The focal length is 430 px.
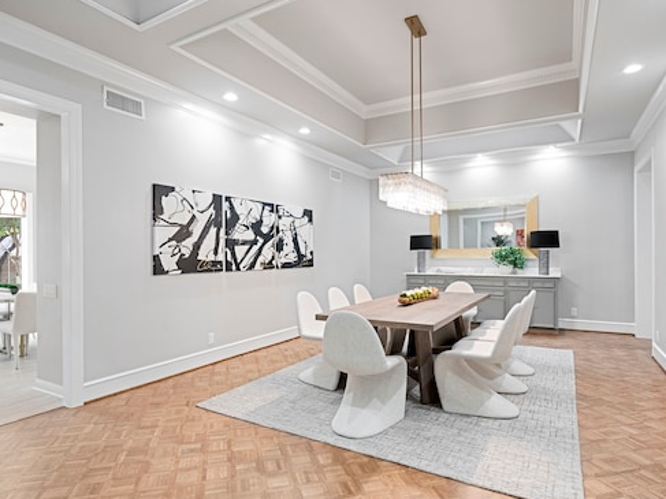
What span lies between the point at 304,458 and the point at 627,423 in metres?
2.31

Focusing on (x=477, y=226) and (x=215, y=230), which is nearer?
(x=215, y=230)

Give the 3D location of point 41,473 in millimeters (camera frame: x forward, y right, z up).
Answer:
(2381, -1639, -1261)

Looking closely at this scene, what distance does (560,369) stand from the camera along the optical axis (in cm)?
437

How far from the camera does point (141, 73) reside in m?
3.77

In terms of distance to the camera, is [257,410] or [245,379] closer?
[257,410]

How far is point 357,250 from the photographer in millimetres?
7697

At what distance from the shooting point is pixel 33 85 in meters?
3.17

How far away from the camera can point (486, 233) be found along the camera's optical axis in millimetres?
7066

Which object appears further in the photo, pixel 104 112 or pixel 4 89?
pixel 104 112

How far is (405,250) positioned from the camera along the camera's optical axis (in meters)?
7.74

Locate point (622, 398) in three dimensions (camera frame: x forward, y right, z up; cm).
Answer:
(356, 239, -123)

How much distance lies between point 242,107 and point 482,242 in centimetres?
444

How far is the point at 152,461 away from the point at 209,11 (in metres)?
2.89

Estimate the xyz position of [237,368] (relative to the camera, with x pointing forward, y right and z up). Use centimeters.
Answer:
(454, -102, -127)

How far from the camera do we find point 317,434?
287 cm

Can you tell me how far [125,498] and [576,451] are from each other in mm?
2558

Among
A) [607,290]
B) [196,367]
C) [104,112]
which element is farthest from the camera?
[607,290]

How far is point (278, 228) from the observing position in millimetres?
5696

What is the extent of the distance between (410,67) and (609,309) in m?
4.53

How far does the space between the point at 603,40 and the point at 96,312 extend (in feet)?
14.7

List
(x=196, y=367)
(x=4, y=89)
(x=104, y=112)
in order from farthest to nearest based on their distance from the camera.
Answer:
(x=196, y=367), (x=104, y=112), (x=4, y=89)

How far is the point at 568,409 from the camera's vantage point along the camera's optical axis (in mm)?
3289
